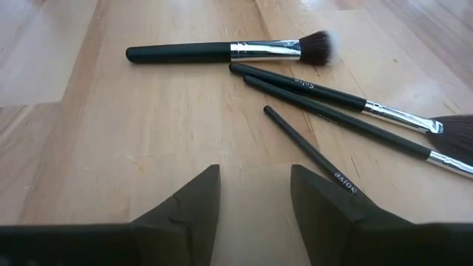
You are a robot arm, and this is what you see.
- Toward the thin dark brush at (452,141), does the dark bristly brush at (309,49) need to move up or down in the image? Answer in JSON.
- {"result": "down"}
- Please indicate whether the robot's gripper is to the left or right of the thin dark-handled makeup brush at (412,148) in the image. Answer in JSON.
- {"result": "left"}
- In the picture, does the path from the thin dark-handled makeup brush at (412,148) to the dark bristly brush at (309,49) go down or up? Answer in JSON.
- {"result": "up"}
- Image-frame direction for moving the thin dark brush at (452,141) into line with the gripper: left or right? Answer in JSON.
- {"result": "left"}
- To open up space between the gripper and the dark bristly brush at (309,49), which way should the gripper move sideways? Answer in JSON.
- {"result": "left"}
